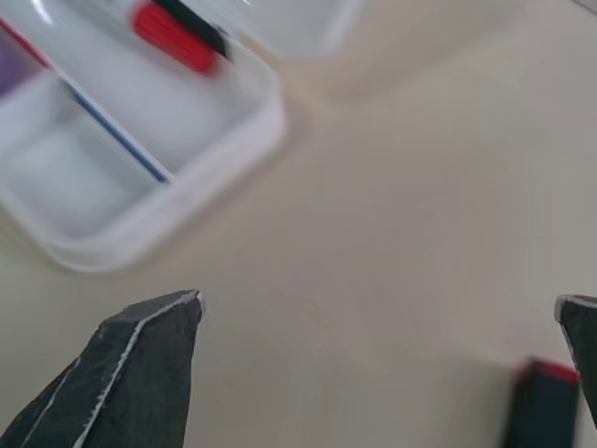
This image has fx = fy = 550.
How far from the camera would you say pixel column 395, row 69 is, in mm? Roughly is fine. Roughly 194 mm.
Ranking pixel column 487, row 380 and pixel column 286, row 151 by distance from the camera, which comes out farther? Pixel column 286, row 151.
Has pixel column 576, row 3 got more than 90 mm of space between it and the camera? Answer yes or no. Yes.
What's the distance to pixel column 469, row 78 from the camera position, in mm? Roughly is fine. Roughly 192 mm.
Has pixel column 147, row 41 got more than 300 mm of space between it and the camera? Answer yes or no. No.
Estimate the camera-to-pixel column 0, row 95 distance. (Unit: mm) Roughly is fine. Roughly 187 mm.
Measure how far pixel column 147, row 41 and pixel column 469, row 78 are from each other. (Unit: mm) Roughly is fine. Roughly 114 mm.
